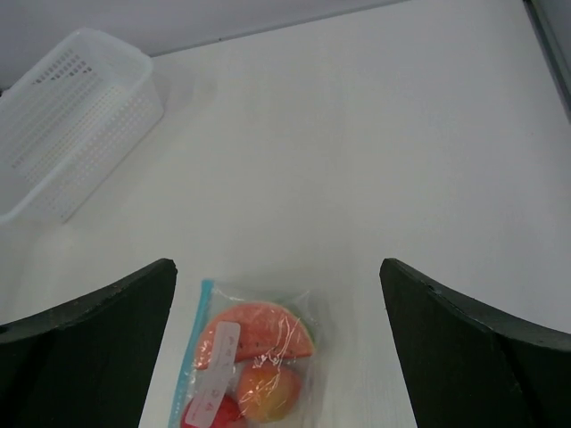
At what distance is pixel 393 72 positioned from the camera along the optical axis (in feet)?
1.803

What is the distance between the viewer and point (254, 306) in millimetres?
401

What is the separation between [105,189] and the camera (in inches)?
23.99

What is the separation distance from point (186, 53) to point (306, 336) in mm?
617

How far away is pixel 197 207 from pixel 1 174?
0.413m

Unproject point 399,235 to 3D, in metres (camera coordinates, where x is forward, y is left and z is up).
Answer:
(0.440, -0.143, -0.024)

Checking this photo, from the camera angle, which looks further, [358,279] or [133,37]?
[133,37]

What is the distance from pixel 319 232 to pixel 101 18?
61.9cm

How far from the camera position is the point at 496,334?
0.073 metres

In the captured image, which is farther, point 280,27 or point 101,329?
point 280,27

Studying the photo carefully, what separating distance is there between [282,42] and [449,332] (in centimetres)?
66.2

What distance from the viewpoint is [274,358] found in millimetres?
372

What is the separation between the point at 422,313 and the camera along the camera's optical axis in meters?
0.107

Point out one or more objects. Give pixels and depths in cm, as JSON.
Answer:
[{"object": "watermelon wedge", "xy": [254, 332], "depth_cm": 38.9}, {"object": "orange-peach fruit", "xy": [268, 390], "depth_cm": 35.0}, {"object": "red ball", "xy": [214, 415], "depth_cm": 34.9}]

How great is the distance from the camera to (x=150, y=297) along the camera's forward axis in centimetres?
12.1

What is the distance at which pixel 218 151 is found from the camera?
0.578 metres

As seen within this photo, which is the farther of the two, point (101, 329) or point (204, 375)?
point (204, 375)

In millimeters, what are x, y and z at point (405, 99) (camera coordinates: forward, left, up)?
(522, -180, 177)
